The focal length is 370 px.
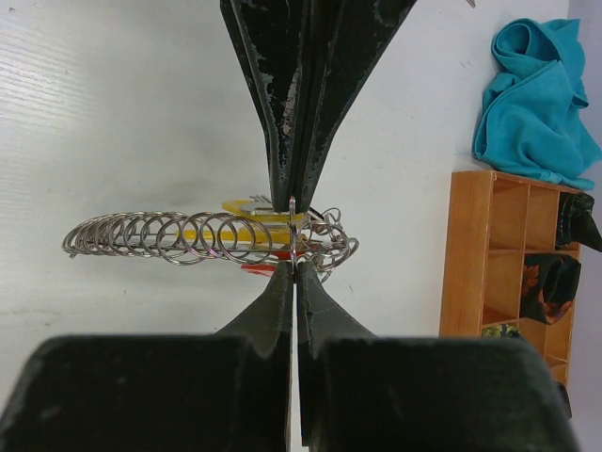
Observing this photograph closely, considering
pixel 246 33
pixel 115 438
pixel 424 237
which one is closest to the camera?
pixel 115 438

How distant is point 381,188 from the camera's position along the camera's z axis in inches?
14.43

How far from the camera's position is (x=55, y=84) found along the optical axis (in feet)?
0.697

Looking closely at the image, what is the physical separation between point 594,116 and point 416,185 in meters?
0.365

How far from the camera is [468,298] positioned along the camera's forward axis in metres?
0.405

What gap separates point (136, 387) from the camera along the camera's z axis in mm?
31

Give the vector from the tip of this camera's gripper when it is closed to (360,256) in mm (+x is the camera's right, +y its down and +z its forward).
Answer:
(60, 12, 208)

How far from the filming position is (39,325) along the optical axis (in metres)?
0.216

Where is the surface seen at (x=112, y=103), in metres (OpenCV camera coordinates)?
(-0.119, -0.078, 0.229)

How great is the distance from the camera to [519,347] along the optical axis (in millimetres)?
33

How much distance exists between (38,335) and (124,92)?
15.7cm

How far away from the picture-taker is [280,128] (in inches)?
4.03

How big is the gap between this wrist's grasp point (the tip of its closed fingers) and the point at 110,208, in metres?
0.149

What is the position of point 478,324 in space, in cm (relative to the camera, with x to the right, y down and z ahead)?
(19.2, 10.5, 39.4)

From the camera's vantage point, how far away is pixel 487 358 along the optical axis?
0.032 m

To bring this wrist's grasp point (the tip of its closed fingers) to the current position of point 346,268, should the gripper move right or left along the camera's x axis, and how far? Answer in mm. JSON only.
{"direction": "right", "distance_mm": 45}

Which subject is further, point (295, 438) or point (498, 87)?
point (498, 87)

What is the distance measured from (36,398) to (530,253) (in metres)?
0.526

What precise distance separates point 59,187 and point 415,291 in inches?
13.55

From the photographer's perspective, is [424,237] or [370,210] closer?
[370,210]

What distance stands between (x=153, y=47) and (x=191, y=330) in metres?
0.197

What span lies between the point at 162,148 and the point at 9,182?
0.285ft

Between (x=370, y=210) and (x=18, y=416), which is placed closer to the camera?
(x=18, y=416)

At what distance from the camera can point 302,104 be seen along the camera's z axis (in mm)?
97

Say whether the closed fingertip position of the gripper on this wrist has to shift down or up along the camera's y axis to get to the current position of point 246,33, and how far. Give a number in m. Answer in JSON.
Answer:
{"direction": "up", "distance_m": 0.058}

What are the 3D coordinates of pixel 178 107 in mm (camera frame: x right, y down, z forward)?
(-84, -82, 252)

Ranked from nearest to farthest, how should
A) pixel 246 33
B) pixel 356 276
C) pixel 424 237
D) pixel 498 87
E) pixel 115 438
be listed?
1. pixel 115 438
2. pixel 246 33
3. pixel 356 276
4. pixel 424 237
5. pixel 498 87
